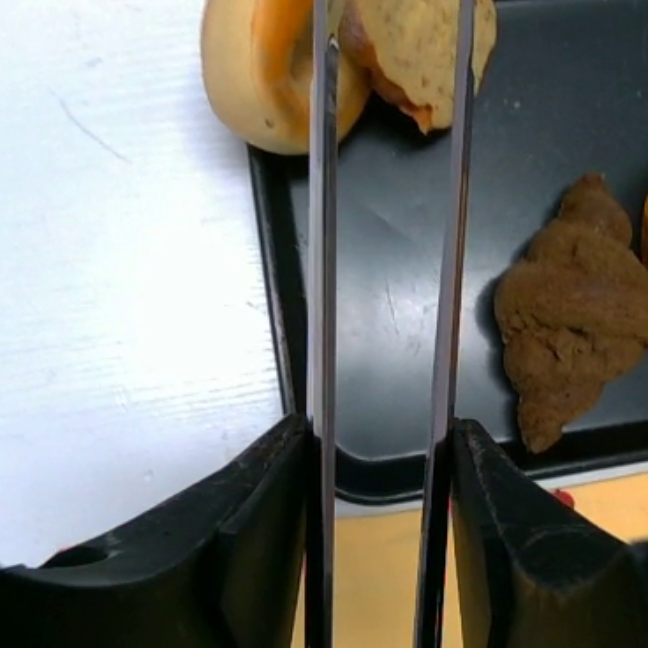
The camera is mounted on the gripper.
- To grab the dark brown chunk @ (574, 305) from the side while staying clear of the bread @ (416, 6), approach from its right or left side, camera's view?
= right
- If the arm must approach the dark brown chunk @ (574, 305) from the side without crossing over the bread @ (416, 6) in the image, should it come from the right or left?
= right
